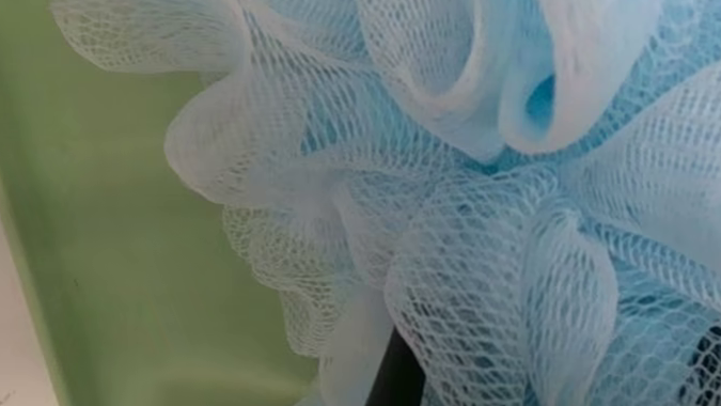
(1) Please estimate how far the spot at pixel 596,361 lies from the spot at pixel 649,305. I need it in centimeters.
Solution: around 1.5 cm
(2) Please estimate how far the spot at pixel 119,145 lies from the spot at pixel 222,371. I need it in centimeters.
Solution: around 6.0 cm
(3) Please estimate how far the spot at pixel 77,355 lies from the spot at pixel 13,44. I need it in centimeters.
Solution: around 7.3 cm
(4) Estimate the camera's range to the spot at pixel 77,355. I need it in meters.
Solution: around 0.181 m
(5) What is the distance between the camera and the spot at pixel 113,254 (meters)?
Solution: around 0.178 m
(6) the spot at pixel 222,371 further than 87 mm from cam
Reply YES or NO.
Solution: YES
